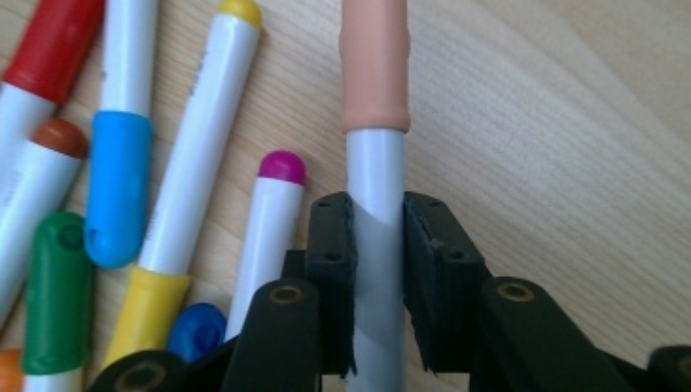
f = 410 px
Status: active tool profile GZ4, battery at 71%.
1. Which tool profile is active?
GZ4
2. Is the spot at pixel (315, 8) out past 6 centimeters from the camera? Answer in JSON.
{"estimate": true}
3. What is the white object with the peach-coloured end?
A marker pen
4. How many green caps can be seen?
One
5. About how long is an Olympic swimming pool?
An Olympic swimming pool is 50 metres long.
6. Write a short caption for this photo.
A black gripper holds a marker above a wooden surface with other colourful markers lying nearby.
7. How far does the spot at pixel (549, 69) lie from the point of view of this shot, in cm? Answer in JSON.
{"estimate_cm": 13.6}
